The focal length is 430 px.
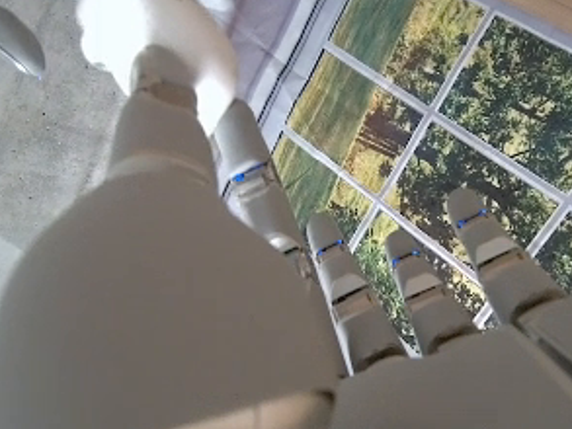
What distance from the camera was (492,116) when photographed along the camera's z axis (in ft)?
1.71

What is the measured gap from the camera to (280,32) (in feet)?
2.32

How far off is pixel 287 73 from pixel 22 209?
0.58 meters

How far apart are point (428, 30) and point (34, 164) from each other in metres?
0.72

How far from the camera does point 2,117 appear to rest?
2.577 feet

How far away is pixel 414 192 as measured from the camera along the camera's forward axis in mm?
577

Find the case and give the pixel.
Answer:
[151,10]

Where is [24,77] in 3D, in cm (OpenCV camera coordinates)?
(-41.7, -20.0, 77.7)

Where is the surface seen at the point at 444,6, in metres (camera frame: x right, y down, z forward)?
(0.206, -0.244, 0.562)

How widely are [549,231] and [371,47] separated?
0.33 m

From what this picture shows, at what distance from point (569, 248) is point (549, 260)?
0.079 feet

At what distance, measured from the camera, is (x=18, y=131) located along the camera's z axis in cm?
81.5

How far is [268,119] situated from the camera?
2.349 ft

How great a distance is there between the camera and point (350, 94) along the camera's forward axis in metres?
0.64

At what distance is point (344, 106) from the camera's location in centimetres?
64.0
